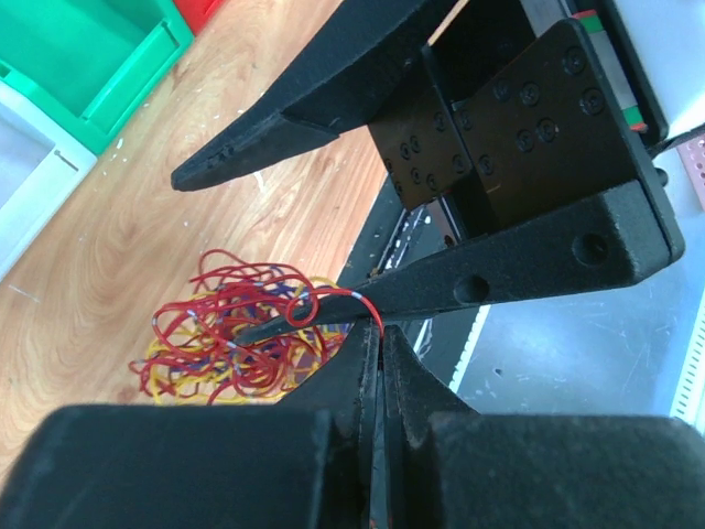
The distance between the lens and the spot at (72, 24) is 38 centimeters.
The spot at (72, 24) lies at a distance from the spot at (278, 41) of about 16 centimeters.
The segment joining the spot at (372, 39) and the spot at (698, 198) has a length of 72 centimeters.
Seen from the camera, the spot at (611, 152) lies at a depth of 10 centimeters.
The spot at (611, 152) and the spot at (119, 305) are 37 centimeters apart.
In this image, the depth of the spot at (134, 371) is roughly 38 centimeters.
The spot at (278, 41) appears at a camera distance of 44 centimeters.
